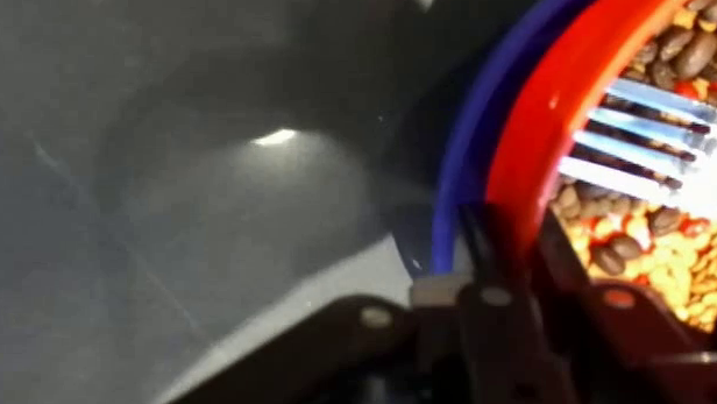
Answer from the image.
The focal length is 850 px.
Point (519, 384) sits 0.099 m from the camera.
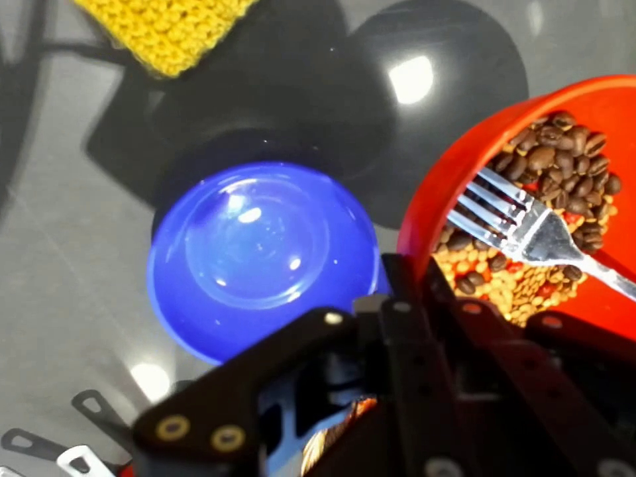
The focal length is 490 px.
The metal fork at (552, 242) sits 0.190 m from the camera.
